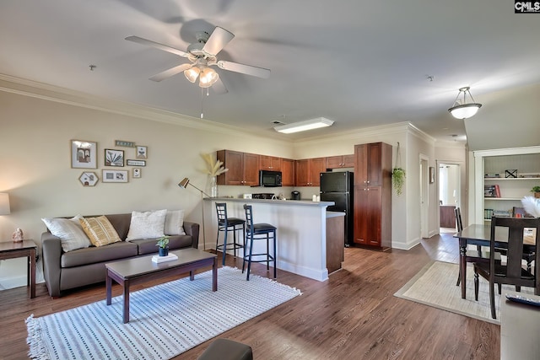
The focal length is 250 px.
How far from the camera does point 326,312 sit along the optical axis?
271 cm

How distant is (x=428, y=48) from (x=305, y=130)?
3.43 m

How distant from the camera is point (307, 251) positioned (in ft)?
12.4

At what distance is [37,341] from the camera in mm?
2182

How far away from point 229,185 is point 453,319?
4547mm

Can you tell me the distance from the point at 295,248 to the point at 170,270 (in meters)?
1.90

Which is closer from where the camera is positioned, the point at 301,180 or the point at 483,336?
the point at 483,336

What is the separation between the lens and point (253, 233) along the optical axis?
145 inches

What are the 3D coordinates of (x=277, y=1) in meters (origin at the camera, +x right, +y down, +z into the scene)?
(0.05, -1.34, 1.90)

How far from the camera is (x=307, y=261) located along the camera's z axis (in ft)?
12.5

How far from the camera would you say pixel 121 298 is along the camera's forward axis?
9.89 feet

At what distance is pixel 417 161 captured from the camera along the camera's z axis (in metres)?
6.02

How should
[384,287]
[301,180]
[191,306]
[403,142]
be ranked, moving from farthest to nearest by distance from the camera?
[301,180] > [403,142] > [384,287] > [191,306]

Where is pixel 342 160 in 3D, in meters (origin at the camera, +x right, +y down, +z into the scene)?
(1.84, -0.49, 6.39)

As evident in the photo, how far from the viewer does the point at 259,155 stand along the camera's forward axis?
6355 millimetres

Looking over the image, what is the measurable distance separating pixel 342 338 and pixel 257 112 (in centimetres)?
377

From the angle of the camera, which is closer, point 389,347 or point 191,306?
point 389,347

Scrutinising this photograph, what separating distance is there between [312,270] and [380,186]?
2.63m

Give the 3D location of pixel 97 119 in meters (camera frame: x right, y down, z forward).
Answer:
(-2.79, -0.98, 4.09)

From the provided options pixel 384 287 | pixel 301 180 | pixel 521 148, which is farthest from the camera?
pixel 301 180

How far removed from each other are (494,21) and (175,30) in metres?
2.73

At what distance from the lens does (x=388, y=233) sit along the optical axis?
18.2 ft

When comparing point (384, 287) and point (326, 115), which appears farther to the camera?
point (326, 115)
